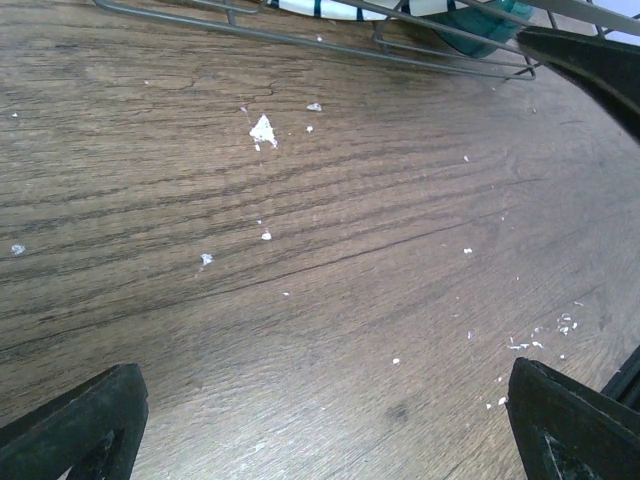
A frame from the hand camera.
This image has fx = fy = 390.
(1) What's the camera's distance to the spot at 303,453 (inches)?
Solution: 7 inches
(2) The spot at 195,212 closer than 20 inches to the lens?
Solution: Yes
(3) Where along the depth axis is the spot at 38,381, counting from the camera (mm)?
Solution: 134 millimeters
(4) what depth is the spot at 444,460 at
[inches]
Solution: 9 inches
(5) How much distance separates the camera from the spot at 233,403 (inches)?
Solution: 7 inches
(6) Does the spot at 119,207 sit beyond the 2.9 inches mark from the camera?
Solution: Yes
